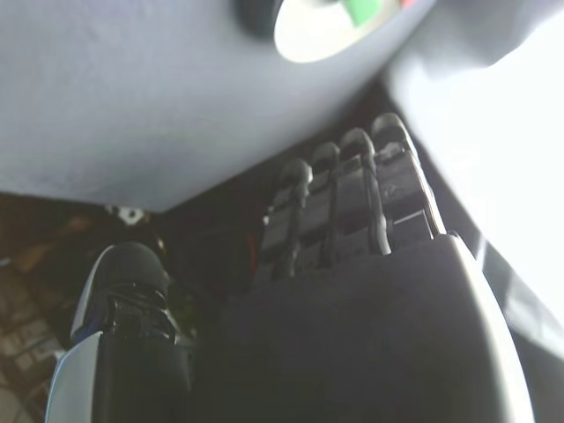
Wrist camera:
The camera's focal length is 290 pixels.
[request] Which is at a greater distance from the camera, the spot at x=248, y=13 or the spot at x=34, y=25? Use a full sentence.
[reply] Between the spot at x=248, y=13 and the spot at x=34, y=25, the object deeper in the scene is the spot at x=248, y=13.
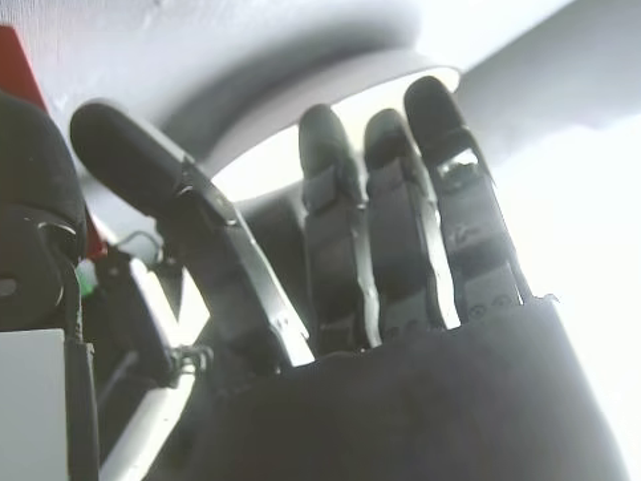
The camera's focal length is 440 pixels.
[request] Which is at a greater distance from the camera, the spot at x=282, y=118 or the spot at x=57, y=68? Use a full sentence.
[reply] Between the spot at x=282, y=118 and the spot at x=57, y=68, the object deeper in the scene is the spot at x=282, y=118.
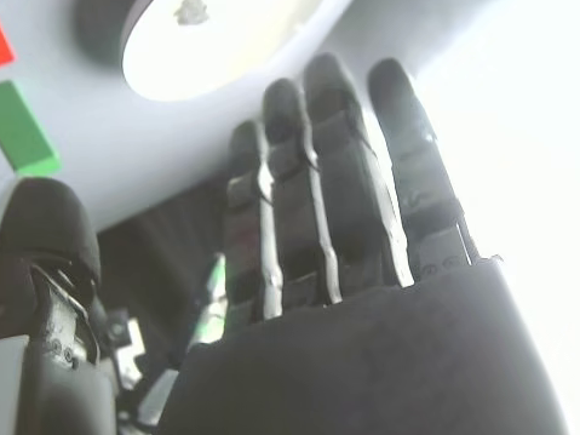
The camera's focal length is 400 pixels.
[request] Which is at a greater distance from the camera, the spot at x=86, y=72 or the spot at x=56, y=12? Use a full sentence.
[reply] Between the spot at x=86, y=72 and the spot at x=56, y=12, the object deeper in the scene is the spot at x=86, y=72.
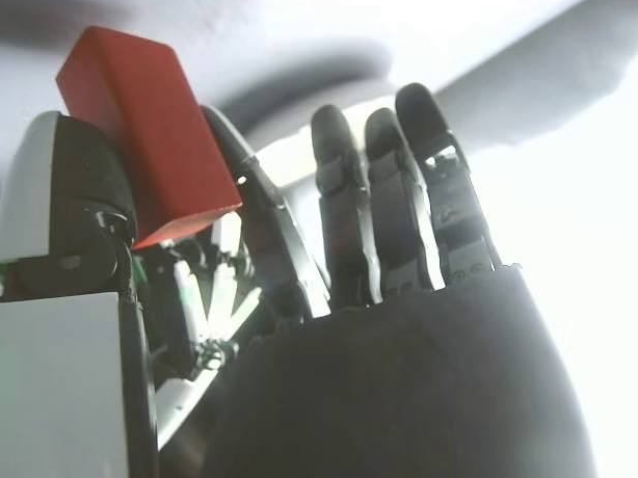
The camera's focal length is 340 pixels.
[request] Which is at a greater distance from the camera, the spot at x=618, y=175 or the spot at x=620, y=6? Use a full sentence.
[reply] Between the spot at x=618, y=175 and the spot at x=620, y=6, the object deeper in the scene is the spot at x=618, y=175.
